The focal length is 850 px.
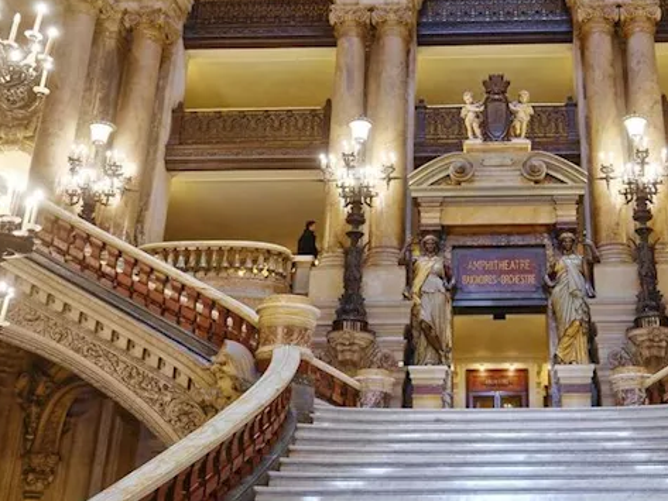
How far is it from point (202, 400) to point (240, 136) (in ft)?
27.3

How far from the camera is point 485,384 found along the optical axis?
56.6 ft

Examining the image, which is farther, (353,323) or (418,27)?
(418,27)

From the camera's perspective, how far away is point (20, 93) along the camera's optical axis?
18.7 feet

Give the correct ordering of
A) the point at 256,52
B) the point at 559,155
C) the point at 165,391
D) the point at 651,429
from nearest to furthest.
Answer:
1. the point at 651,429
2. the point at 165,391
3. the point at 559,155
4. the point at 256,52

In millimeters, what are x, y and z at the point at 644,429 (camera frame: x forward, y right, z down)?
(7770, 2904, 1671)

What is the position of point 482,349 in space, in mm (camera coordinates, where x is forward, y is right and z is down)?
(17297, 3057, 1979)

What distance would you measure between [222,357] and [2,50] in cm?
441

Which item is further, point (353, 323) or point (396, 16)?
point (396, 16)

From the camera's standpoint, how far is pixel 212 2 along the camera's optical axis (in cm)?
1773

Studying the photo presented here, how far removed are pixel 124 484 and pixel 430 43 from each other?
12566mm

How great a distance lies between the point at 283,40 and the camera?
1715 cm

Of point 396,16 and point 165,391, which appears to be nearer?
point 165,391

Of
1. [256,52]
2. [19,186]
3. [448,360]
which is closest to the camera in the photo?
[19,186]

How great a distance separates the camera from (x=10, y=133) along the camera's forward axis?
1737 centimetres

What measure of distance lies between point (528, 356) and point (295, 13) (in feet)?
27.5

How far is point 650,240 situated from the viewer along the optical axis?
11.3 meters

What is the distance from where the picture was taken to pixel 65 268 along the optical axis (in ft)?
32.9

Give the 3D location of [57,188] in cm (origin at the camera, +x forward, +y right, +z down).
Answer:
(1435, -422, -104)

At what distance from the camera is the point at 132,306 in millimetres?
10020

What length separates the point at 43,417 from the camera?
40.5 ft

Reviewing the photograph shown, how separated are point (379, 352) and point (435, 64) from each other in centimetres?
756

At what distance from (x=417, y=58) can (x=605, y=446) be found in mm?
11156
